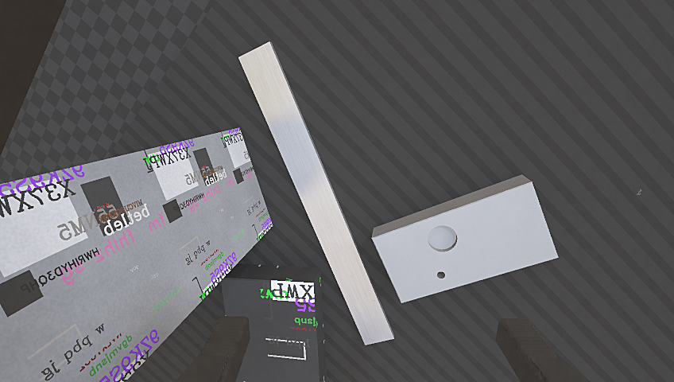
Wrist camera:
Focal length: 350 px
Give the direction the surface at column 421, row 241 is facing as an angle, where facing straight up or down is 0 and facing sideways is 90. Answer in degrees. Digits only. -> 0
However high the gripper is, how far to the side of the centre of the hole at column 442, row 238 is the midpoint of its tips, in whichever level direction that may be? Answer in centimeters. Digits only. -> 3
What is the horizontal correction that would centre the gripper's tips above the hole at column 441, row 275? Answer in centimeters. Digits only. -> 4
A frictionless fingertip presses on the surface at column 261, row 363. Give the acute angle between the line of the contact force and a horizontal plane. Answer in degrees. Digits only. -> 90
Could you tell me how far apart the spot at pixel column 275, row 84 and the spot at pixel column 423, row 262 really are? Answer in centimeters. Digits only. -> 12
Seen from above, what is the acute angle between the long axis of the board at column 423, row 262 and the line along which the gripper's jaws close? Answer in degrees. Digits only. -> 25
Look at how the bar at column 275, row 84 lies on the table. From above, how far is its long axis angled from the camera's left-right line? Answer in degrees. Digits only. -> 67
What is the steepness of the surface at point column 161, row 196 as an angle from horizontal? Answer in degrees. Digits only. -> 90
